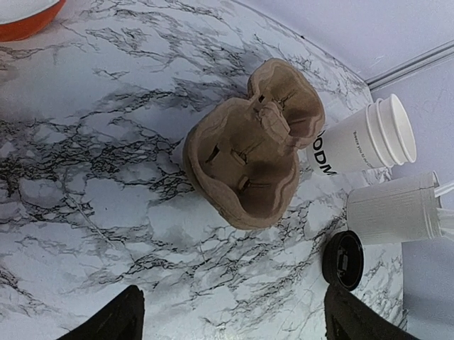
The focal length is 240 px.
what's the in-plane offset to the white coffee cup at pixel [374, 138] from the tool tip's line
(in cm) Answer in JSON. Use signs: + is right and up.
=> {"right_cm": 16.2, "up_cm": 2.5}
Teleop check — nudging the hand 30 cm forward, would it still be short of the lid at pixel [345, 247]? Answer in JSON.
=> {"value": false}
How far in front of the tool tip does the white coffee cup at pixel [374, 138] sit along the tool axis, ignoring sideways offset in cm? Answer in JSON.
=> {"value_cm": 17.3}
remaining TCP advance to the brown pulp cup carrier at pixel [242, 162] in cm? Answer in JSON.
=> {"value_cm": 16.6}
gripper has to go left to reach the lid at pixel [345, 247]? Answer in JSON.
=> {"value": false}
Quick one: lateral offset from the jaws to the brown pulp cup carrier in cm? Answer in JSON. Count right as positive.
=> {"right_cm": 1.0}
